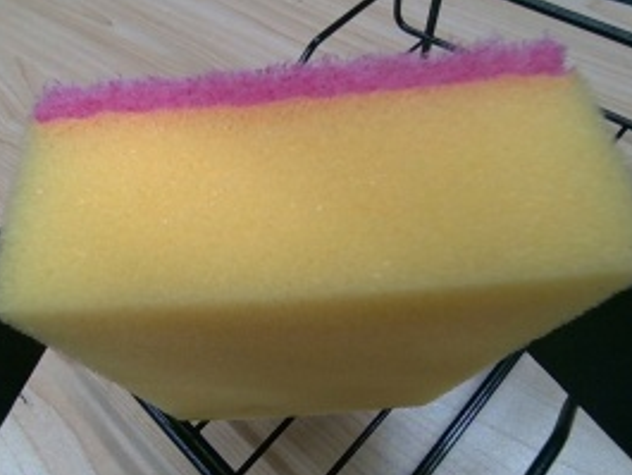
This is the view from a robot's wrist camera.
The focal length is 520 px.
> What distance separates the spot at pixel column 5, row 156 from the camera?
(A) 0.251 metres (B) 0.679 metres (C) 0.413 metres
A
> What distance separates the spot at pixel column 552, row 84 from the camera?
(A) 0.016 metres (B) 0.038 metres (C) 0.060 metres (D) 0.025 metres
C
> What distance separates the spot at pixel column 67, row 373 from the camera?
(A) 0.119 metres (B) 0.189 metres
B
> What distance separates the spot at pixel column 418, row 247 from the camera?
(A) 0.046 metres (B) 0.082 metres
A
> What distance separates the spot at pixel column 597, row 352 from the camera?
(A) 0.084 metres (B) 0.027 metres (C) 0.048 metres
A
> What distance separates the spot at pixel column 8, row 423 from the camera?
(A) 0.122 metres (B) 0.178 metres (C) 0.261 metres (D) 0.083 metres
B
